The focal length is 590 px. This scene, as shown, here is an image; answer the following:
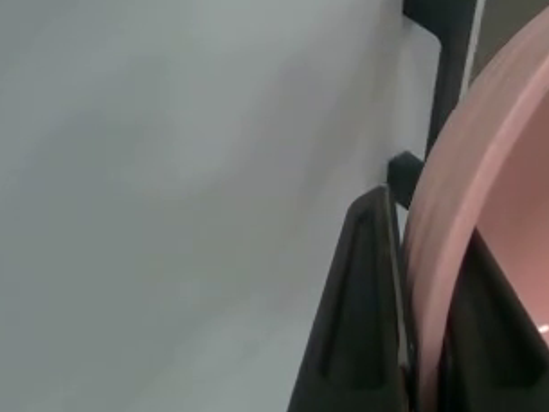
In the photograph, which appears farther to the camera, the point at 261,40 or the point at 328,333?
the point at 261,40

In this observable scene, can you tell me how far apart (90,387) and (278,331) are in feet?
0.31

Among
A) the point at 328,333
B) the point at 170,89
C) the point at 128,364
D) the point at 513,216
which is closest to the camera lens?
the point at 328,333

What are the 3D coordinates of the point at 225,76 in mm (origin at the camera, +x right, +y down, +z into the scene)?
(-13, -38, 182)

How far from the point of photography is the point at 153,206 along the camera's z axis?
0.20m

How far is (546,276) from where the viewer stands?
0.14m

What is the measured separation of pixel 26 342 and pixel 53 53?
0.10 meters

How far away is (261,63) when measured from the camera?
7.36 inches

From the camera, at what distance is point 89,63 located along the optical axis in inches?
6.12

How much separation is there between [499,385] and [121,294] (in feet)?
0.53

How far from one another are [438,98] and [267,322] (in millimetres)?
135

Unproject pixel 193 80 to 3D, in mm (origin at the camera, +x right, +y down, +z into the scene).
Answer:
(-22, -36, 176)

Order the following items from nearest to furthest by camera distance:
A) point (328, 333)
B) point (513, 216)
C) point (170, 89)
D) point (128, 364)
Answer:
1. point (328, 333)
2. point (513, 216)
3. point (170, 89)
4. point (128, 364)

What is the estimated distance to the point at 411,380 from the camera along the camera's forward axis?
82 millimetres

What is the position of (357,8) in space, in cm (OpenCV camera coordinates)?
(2.8, -6.5, 19.5)

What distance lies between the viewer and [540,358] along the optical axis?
75 mm

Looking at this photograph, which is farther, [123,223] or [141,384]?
[141,384]

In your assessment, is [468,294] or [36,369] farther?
[36,369]

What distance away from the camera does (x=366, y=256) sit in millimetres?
97

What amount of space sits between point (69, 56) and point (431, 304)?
0.363ft

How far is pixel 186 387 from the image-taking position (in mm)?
279

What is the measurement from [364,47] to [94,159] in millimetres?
98

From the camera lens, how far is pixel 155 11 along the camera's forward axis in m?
0.16
